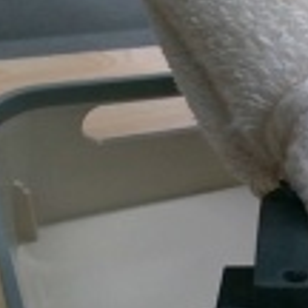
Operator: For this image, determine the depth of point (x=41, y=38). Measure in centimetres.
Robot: 166.6 centimetres
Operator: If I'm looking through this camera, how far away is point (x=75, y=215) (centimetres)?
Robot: 37.1 centimetres
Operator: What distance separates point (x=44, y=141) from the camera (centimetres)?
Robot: 33.9 centimetres
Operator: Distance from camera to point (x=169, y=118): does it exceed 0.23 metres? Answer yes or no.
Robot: yes
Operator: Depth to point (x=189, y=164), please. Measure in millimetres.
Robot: 380 millimetres
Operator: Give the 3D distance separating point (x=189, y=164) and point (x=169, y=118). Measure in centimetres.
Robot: 9.0 centimetres
